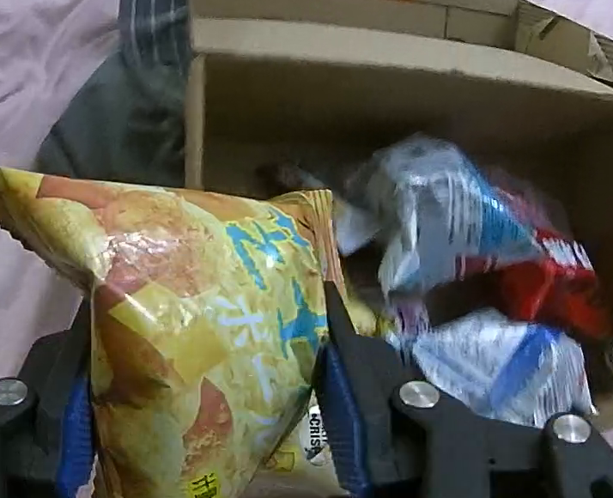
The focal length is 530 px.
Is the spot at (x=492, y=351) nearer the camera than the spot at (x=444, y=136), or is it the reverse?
spot at (x=492, y=351)

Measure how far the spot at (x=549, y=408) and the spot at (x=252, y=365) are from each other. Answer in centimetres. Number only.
18.9

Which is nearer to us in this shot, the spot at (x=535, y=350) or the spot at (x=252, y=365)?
spot at (x=252, y=365)

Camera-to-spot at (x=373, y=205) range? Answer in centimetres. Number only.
26.4

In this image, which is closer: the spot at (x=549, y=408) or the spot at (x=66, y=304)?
spot at (x=549, y=408)

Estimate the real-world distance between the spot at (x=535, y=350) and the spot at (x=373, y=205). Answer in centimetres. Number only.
11.0

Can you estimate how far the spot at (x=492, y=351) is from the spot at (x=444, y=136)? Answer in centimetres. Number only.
13.8

